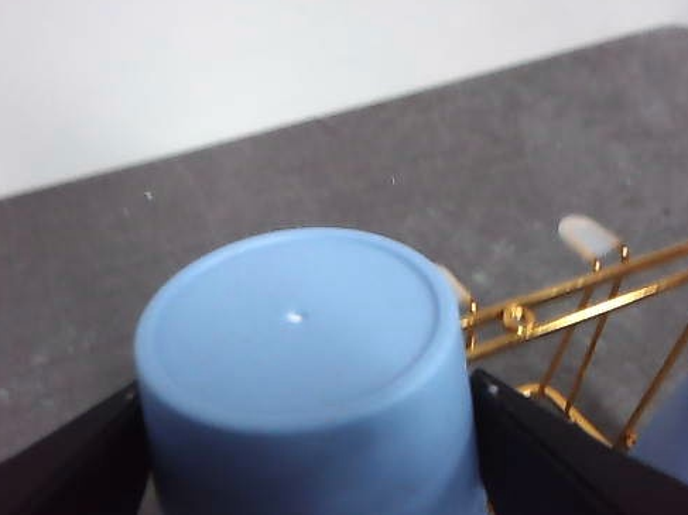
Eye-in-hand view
farthest of the spot at pixel [137, 30] and the spot at pixel [69, 359] ... The spot at pixel [137, 30].
measured distance the spot at pixel [137, 30] to the spot at pixel [130, 343] ... 268 millimetres.
the spot at pixel [619, 137] camera distance ... 652 millimetres.
the spot at pixel [26, 432] distance to camera ... 376 millimetres.
closest between the spot at pixel [130, 343] and the spot at pixel [495, 143] ... The spot at pixel [130, 343].
